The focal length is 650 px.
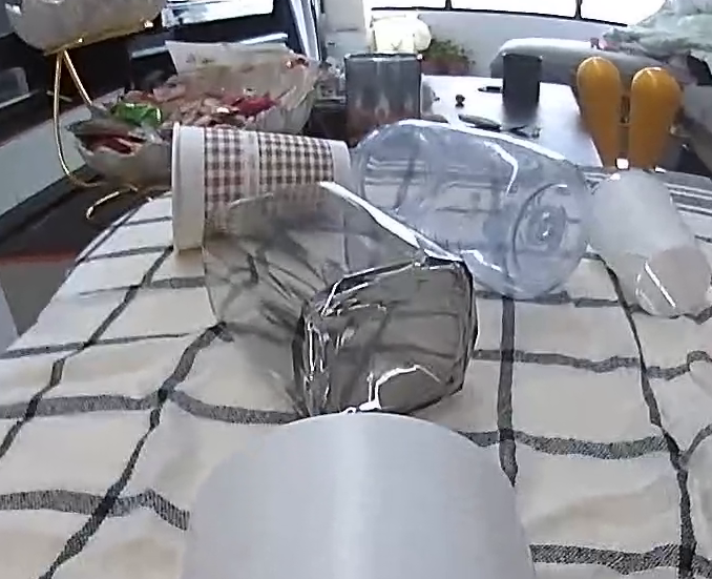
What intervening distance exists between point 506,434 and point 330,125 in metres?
0.743

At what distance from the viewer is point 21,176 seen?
1756 mm

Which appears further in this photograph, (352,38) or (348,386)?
(352,38)

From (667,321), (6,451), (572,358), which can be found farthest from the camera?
(667,321)

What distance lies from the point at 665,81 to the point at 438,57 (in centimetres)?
360.4

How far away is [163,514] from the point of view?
0.174m

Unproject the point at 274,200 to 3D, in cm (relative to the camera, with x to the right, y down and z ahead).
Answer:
(-3.0, -3.4, 24.0)

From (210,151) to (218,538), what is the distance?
25.3cm

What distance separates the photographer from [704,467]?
176mm

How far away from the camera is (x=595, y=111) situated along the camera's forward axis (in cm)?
127.1

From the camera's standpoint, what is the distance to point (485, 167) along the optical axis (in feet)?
0.903

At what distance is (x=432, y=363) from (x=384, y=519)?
114 millimetres

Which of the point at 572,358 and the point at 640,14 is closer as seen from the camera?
the point at 572,358

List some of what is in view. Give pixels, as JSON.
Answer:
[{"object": "smoky glass container", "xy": [373, 322]}, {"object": "small clear cup", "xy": [646, 243]}, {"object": "clear plastic jar", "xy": [478, 216]}, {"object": "checked paper cup", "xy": [257, 180]}]

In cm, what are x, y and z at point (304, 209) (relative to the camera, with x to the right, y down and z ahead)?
(-1.9, -2.9, 23.3)

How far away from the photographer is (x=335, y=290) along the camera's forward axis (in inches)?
7.18

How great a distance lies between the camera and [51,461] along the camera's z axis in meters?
0.198

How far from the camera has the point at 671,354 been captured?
0.801ft
